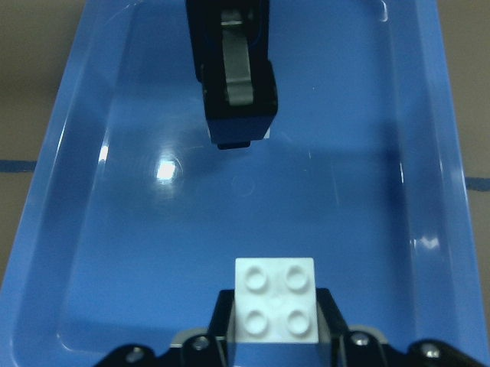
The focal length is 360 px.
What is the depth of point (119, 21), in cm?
29.9
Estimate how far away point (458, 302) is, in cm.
18.4
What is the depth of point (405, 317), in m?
0.21
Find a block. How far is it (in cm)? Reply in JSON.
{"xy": [274, 287], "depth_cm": 14.4}
